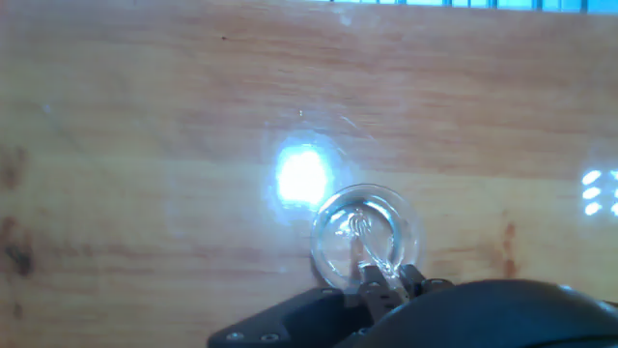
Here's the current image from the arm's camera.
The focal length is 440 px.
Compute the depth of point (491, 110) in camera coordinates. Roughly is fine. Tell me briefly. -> Point (491, 110) appears at a camera distance of 16in.
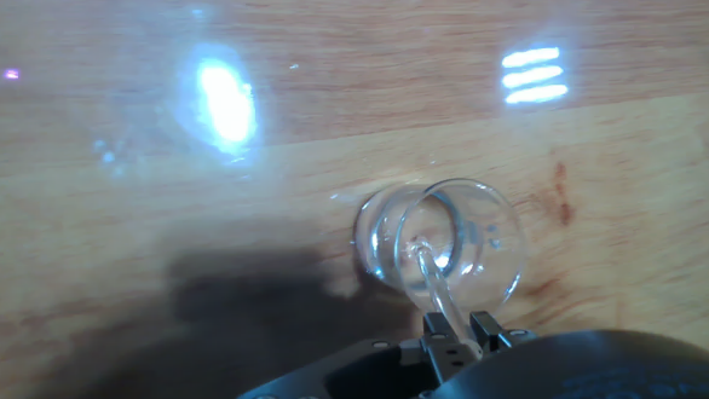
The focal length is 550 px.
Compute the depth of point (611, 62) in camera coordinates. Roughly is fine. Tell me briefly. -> Point (611, 62) appears at a camera distance of 17in.
